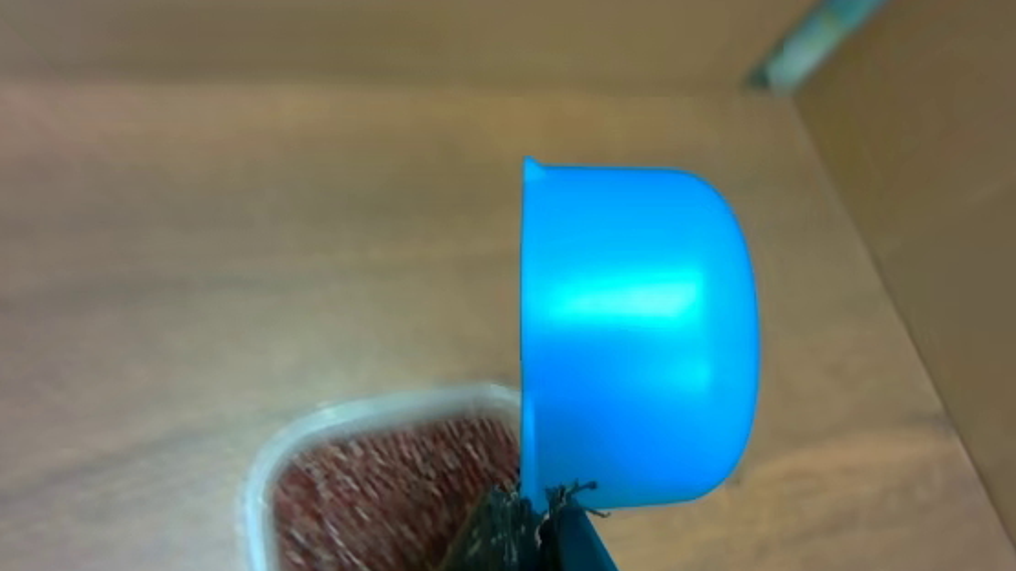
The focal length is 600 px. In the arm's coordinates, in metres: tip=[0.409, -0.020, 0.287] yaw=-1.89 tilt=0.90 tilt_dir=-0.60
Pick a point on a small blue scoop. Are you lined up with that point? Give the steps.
Small blue scoop: pixel (641, 339)
Where the gripper would land if lowered vertically: (387, 557)
Gap right in the picture ≈ 0.015 m
Gap up in the picture ≈ 0.030 m
Picture right, in the arm's axes = (cos(yaw), sin(yaw)) = (cos(-1.89), sin(-1.89)) = (-0.314, -0.949)
Picture up, in the arm's axes = (-sin(yaw), cos(yaw)) = (0.949, -0.314)
Move = gap right * picture right + gap up * picture up = 0.015 * (-0.314, -0.949) + 0.030 * (0.949, -0.314) = (0.024, -0.024) m
Target = tip + move = (0.409, -0.020) + (0.024, -0.024) = (0.433, -0.044) m
Length of the move = sqrt(0.024^2 + (-0.024)^2) = 0.034 m
Lined up (within 0.02 m)? 0.034 >= 0.02, so no
